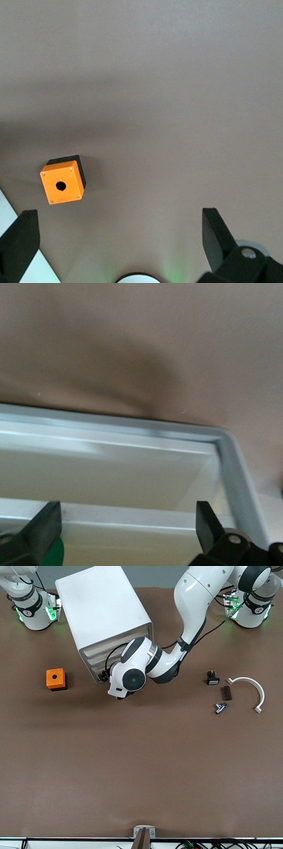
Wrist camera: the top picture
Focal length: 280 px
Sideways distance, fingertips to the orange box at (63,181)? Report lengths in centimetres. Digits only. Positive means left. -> 14.1
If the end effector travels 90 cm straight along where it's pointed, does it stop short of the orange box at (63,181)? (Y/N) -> N.
